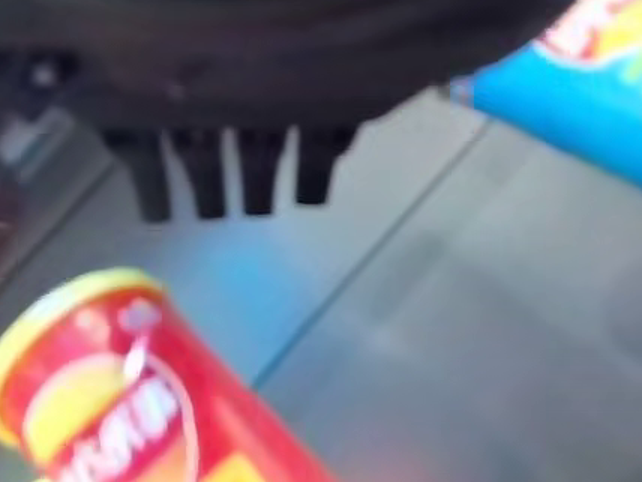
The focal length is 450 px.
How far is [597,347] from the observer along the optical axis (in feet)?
0.887

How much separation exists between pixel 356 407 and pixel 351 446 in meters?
0.022

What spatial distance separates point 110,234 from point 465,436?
1.066 feet

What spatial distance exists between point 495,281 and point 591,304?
0.160 feet

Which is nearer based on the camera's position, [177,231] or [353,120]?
[353,120]

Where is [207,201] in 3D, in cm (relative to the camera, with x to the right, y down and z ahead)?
(-3.1, -1.0, 11.8)

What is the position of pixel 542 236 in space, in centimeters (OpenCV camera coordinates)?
(13.3, -0.3, 29.7)

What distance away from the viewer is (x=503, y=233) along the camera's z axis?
303mm

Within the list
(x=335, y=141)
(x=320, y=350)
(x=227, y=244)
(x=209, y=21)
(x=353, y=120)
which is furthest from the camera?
(x=227, y=244)

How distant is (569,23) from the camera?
173 mm

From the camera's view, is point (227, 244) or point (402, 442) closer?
point (402, 442)

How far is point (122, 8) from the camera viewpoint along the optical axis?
0.047 meters

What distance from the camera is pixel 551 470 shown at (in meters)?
0.256

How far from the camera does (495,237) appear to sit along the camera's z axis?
0.997 feet

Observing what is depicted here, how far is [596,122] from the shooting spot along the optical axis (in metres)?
0.177

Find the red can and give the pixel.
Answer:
(167,446)

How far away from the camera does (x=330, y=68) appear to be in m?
0.061

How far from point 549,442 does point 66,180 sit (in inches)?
18.15
